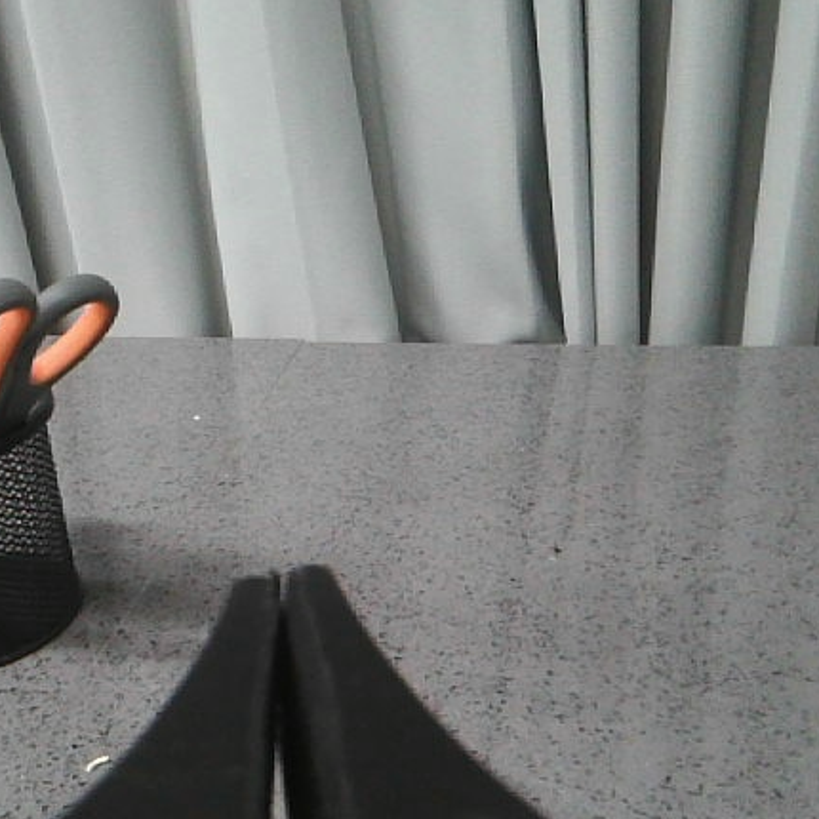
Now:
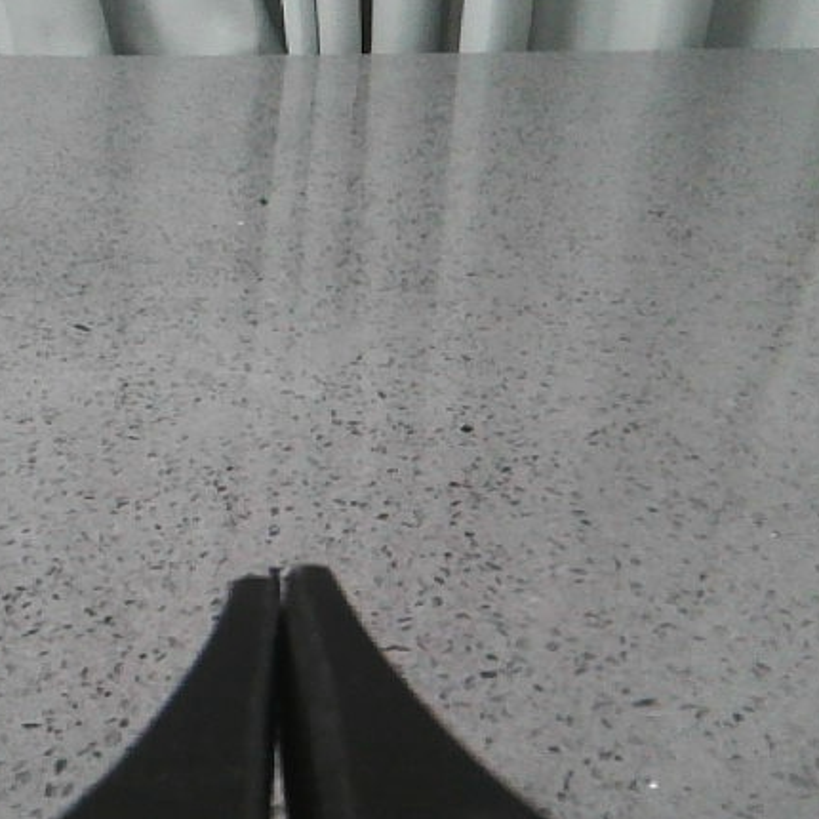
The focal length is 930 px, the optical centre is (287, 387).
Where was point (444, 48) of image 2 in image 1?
[726, 336]
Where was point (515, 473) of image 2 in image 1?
out of view
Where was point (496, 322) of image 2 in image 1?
[807, 746]
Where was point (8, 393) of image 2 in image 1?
hidden
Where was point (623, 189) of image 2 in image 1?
out of view
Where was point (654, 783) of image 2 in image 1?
out of view
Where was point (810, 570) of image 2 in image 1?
out of view
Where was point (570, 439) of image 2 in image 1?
out of view
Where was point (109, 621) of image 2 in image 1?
out of view
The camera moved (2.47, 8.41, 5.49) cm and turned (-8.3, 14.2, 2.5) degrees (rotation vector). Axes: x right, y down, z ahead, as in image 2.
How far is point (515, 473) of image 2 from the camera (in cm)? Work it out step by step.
Match in image 1: out of view, so can't triangulate
Estimated depth ≈ 23.5 cm
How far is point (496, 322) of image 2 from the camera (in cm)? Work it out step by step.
Match in image 1: (807, 746)
Lens distortion: small
With the camera's turn undone = (807, 746) rotated by (8.3, -14.2, -2.5) degrees = (532, 557)
Shift in y = 557 - 322 = 235 px
Pixels from centre = 557 - 387 = 170 px
Depth = (focal length × move down - pixels from centre × move ahead) / shift = (930 × 8.41 - 170 × 5.49) / 235 = (7821.3 - 933.3) / 235 = 6888 / 235 = 29.3 cm
